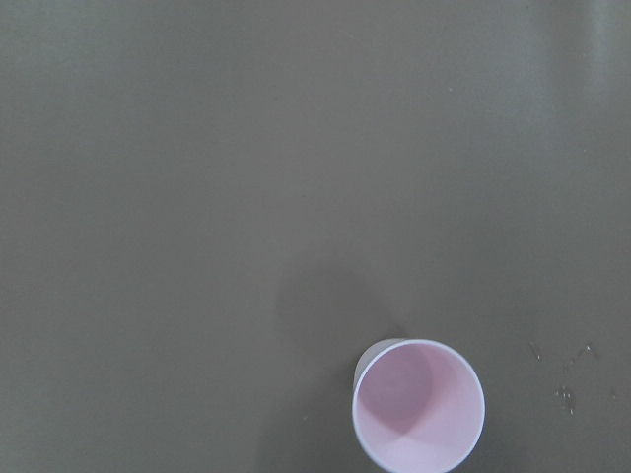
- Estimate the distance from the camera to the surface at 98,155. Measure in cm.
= 36
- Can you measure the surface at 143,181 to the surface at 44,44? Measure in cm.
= 14
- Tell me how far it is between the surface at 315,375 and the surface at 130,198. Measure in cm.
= 20
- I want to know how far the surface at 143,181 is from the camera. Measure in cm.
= 36
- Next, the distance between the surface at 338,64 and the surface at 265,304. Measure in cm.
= 20
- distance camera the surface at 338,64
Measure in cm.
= 37
